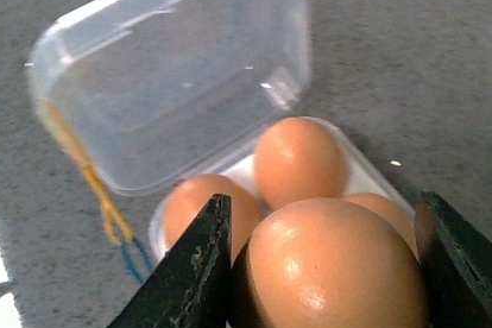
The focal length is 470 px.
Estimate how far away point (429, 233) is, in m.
0.088
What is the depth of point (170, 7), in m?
0.148
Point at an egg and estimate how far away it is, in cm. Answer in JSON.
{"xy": [329, 308], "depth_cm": 7.7}
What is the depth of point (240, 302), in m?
0.086
